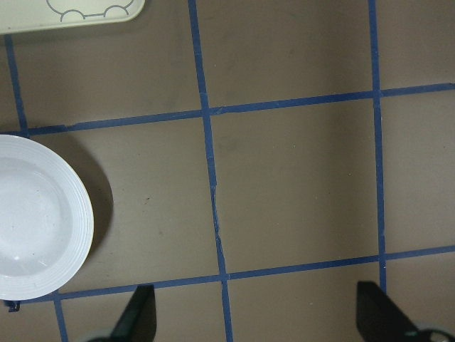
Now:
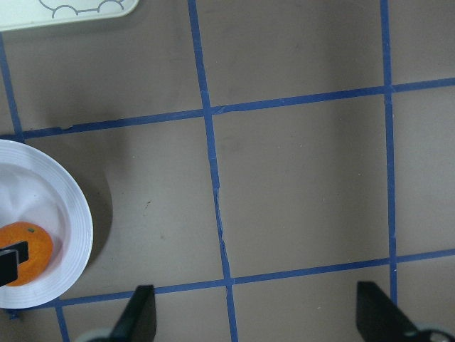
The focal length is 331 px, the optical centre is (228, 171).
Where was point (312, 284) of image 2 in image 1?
[304, 280]
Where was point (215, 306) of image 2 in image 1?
[211, 301]
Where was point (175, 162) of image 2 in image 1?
[174, 160]
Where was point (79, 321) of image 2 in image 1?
[77, 315]
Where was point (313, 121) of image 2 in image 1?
[306, 123]
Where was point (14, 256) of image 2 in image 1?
moved
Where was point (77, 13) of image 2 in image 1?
[84, 17]
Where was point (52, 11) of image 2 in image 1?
[61, 15]
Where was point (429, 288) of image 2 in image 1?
[417, 285]
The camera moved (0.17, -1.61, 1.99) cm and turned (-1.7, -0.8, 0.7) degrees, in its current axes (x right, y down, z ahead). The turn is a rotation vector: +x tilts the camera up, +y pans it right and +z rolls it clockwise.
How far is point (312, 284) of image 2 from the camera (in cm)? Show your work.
In image 1: (304, 280)
Lens distortion: small
Corrected for the turn = (304, 280) rotated by (1.7, 0.8, -0.7) degrees = (309, 269)
Parallax in y = 269 - 284 = -15 px
Pixels from centre = 269 - 171 = 98 px
Depth = (focal length * move down - pixels from centre * move ahead) / parallax = (331 * (-1.61) - 98 * 1.99) / (-15) = (-532.91 - 195.02) / (-15) = -727.93 / (-15) = 48.5 cm
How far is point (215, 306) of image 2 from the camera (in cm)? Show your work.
In image 1: (211, 301)
Lens distortion: small
Corrected for the turn = (211, 301) rotated by (1.7, 0.8, -0.7) degrees = (217, 290)
Parallax in y = 290 - 306 = -16 px
Pixels from centre = 290 - 171 = 119 px
Depth = (focal length * move down - pixels from centre * move ahead) / parallax = (331 * (-1.61) - 119 * 1.99) / (-16) = (-532.91 - 236.81) / (-16) = -769.72 / (-16) = 48.1 cm
